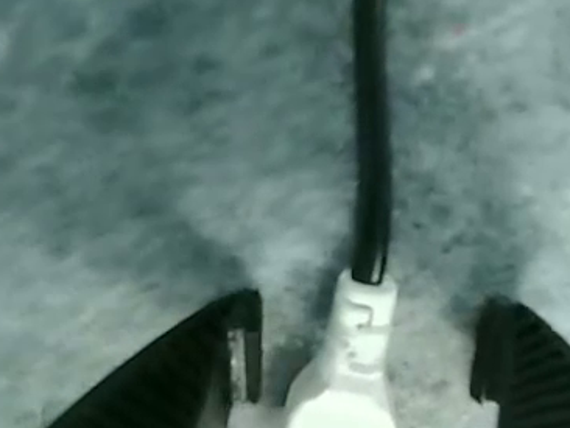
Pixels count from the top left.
> I want to know how far the white two-prong plug at (341, 406) is from the camera. Tell me briefly.
About 0.125 m from the camera.
> the depth at the surface at (418, 350)? Tell me briefly.
0.126 m, roughly.
> Quick one: depth of the surface at (41, 319)? Tell me briefly.
It's about 0.128 m away.
> Is the surface at (259, 14) less than 0.04 m out from the lens? Return a boolean.
false
